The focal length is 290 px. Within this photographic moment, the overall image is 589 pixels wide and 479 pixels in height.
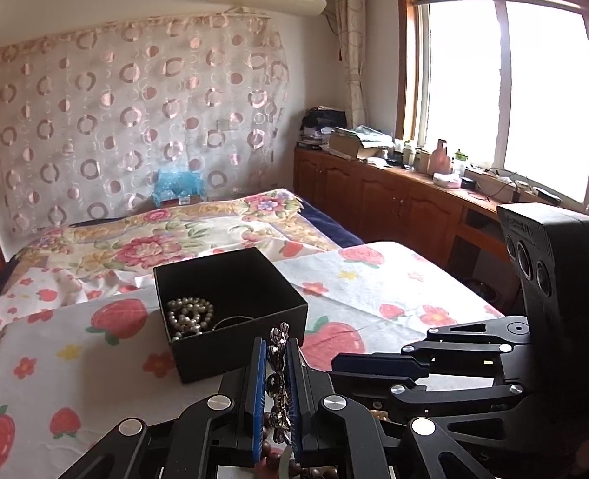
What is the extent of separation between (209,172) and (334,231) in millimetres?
1246

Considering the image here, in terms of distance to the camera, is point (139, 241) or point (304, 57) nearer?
point (139, 241)

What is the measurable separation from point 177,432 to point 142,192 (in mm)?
2146

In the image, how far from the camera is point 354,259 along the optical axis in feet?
1.52

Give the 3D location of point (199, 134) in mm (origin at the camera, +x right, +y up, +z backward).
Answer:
(-686, 792, -1942)

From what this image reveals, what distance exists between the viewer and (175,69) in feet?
5.38

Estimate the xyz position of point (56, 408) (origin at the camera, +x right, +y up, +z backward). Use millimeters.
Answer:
(-222, -149, -161)

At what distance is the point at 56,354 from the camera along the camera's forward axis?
21.8cm

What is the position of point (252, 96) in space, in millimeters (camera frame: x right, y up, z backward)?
(-300, 1108, -1988)

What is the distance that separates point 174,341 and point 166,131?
200.2 cm

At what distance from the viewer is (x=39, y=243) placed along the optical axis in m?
0.92

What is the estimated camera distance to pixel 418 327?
316 mm

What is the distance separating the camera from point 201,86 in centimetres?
178.7

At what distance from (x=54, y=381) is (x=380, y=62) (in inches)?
96.79

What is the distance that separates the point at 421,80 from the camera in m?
1.75

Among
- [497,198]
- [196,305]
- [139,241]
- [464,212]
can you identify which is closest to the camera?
[196,305]

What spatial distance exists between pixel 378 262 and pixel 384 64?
6.740 ft

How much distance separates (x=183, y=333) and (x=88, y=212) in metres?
1.98

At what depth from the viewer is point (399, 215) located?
1.56 meters

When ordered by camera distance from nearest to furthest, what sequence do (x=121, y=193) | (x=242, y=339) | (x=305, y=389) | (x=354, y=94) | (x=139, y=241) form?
(x=305, y=389)
(x=242, y=339)
(x=139, y=241)
(x=121, y=193)
(x=354, y=94)

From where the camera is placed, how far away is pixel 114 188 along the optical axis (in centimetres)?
173.4

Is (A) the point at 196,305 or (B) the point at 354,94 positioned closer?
(A) the point at 196,305

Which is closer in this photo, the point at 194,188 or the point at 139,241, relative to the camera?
the point at 139,241
